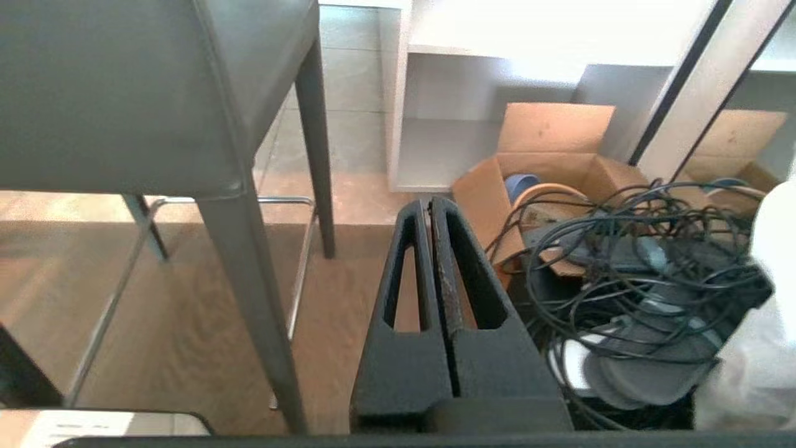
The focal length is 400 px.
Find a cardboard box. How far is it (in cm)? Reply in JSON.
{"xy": [551, 132], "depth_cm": 87.5}
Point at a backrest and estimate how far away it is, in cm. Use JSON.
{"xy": [114, 120], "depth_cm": 25.5}
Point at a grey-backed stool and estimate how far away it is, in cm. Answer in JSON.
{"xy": [145, 81], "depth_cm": 23.8}
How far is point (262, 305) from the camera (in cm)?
39.5
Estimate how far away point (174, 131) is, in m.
0.263
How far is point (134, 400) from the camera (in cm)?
69.1
